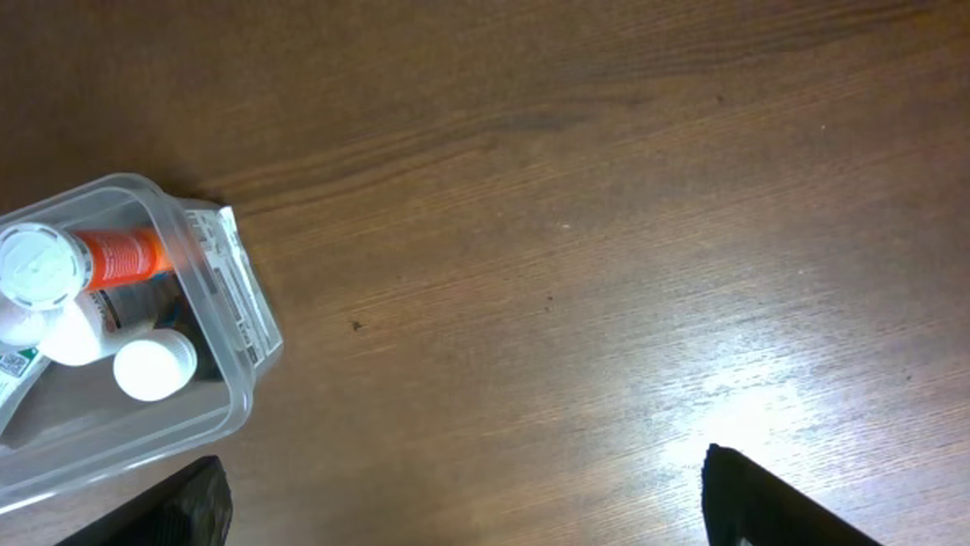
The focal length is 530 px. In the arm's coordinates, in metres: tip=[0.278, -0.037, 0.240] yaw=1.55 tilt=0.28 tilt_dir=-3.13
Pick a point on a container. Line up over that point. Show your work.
Container: pixel (83, 432)
Where the gripper would land: (449, 287)
Error right in the picture ~ -0.254 m
Error up in the picture ~ -0.105 m
Picture right, in the arm's axes = (cos(yaw), sin(yaw)) = (cos(1.55), sin(1.55)) = (0.021, 1.000)
Picture up, in the arm's axes = (-sin(yaw), cos(yaw)) = (-1.000, 0.021)
Move = error right * picture right + error up * picture up = -0.254 * (0.021, 1.000) + (-0.105) * (-1.000, 0.021) = (0.100, -0.256) m
New position = tip + move = (0.278, -0.037) + (0.100, -0.256) = (0.378, -0.293) m
Distance to move = sqrt(0.100**2 + (-0.256)**2) = 0.275 m
Lined up already (within 0.02 m)? 0.275 >= 0.02, so no
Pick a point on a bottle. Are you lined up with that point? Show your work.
Bottle: pixel (51, 263)
Where the gripper would land: (449, 287)
Error right in the picture ~ -0.155 m
Error up in the picture ~ 0.028 m
Picture right, in the arm's axes = (cos(yaw), sin(yaw)) = (cos(1.55), sin(1.55)) = (0.021, 1.000)
Picture up, in the arm's axes = (-sin(yaw), cos(yaw)) = (-1.000, 0.021)
Move = error right * picture right + error up * picture up = -0.155 * (0.021, 1.000) + 0.028 * (-1.000, 0.021) = (-0.031, -0.154) m
New position = tip + move = (0.278, -0.037) + (-0.031, -0.154) = (0.247, -0.191) m
Distance to move = sqrt((-0.031)**2 + (-0.154)**2) = 0.157 m
Lined up (within 0.02 m)? 0.157 >= 0.02, so no
